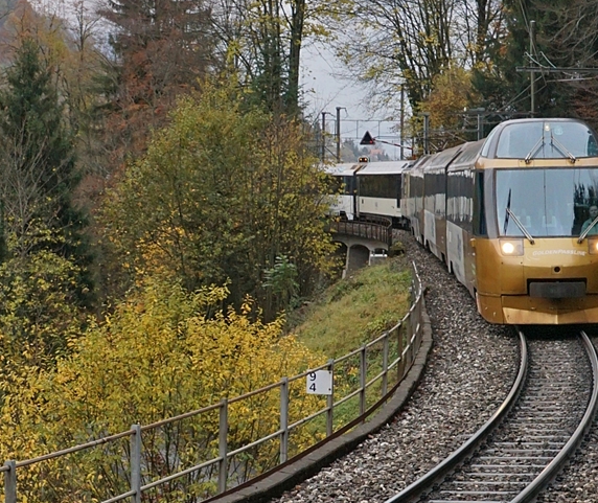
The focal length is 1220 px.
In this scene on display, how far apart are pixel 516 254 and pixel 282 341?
461 cm

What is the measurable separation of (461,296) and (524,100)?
60.1 ft

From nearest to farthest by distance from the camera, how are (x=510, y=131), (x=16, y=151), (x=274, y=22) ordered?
(x=510, y=131) → (x=16, y=151) → (x=274, y=22)

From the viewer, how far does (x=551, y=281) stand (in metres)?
20.5

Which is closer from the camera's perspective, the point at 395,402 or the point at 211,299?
the point at 395,402

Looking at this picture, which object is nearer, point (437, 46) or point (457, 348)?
point (457, 348)

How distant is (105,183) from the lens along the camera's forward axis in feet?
150

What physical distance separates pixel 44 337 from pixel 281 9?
55.2 ft

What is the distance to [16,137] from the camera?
3719 cm

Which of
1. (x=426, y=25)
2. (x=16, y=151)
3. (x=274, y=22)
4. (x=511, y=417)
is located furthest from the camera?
(x=426, y=25)

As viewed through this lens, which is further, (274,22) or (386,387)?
(274,22)

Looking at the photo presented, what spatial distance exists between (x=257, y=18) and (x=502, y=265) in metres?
24.3

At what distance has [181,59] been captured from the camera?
48.4 m

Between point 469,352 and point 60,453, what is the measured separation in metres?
12.8

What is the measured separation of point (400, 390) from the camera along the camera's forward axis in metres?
17.7

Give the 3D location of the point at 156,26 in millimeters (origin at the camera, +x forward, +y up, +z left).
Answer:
(51713, 9694, 6151)

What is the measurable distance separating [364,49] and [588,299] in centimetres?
3072

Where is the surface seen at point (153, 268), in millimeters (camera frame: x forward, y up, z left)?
(33979, -466, 4079)

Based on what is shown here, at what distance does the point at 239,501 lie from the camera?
11.9 metres

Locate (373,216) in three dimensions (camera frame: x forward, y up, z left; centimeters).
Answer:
(5622, 160, -342)

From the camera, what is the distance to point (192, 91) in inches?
1718

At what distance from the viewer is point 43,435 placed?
20459mm

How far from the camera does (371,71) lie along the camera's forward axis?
50.5m
